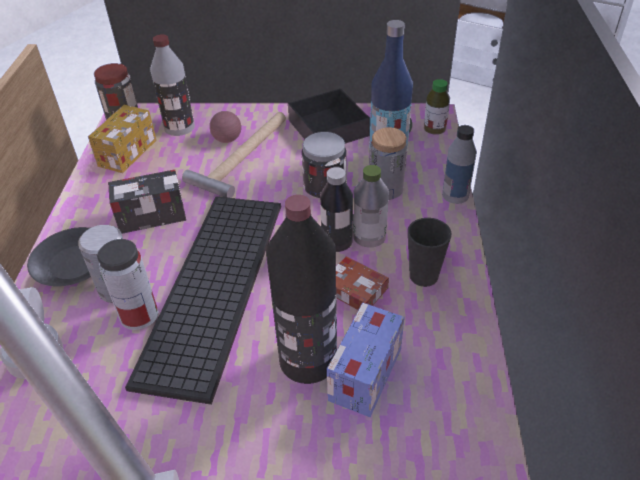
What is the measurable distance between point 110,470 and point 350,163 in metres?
0.779

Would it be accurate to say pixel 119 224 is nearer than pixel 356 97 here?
Yes

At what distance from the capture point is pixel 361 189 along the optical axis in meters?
1.055

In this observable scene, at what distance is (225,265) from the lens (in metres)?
1.081

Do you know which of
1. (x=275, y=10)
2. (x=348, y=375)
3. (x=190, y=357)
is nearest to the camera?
(x=348, y=375)

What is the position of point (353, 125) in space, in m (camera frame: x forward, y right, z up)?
(1.330, 0.071, 0.241)

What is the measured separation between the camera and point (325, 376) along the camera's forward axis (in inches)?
36.46

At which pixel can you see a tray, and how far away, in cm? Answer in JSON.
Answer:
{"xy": [329, 116], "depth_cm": 142.5}

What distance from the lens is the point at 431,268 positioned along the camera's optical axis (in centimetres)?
101.6

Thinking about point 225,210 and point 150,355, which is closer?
point 150,355

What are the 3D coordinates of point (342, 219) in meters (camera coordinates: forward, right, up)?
(1.067, 0.038, 0.035)

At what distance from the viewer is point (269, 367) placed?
0.947m

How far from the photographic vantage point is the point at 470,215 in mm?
1178

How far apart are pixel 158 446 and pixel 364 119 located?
0.783 m

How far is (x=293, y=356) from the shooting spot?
2.898ft

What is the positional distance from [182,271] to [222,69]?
71.5 cm

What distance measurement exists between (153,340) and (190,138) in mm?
558

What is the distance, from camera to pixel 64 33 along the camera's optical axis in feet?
10.679
